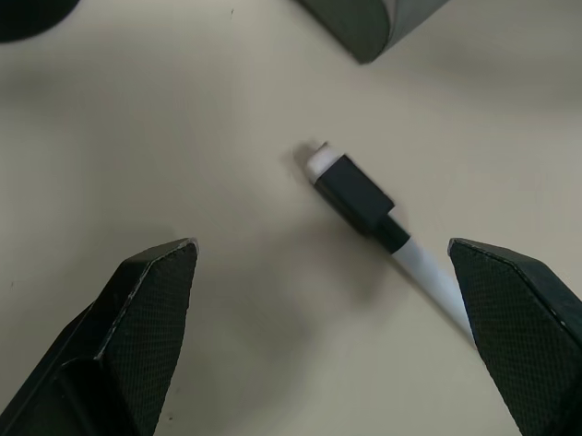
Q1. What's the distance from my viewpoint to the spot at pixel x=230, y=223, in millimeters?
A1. 116 mm.

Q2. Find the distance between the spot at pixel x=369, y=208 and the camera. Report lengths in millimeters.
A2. 115 mm.

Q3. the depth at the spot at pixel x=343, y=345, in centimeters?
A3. 11.1 cm.

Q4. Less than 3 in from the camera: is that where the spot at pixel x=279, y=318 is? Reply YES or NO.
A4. NO.

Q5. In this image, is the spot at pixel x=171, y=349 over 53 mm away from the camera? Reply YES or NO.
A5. YES.

